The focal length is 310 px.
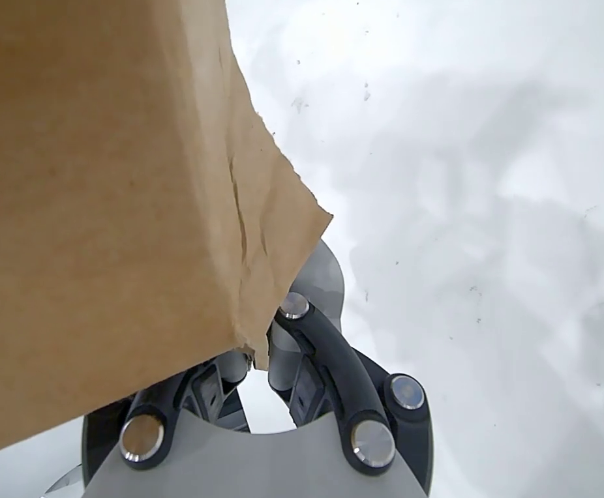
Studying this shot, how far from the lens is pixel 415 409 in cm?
7.6

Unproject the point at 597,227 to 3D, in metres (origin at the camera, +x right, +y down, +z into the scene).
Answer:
(0.131, -0.009, 0.144)

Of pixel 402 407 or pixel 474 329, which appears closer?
pixel 402 407

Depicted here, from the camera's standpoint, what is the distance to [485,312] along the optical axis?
0.173m

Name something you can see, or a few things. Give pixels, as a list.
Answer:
- carton (45, 150)

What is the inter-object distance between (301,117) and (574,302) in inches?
8.53

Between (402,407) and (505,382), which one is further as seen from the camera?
(505,382)

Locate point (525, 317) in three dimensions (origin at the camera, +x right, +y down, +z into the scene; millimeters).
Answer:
(107, 34, 161)

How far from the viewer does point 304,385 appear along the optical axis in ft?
0.279

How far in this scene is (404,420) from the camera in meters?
0.074

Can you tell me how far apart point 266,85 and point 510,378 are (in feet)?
0.951

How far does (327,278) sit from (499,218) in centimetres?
11.7

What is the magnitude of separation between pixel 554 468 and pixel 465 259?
0.339ft

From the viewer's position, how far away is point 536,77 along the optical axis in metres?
0.157

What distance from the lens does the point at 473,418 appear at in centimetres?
17.4

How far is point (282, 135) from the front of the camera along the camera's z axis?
0.274 meters

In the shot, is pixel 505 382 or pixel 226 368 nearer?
pixel 226 368

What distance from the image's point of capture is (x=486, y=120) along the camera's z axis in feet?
0.565
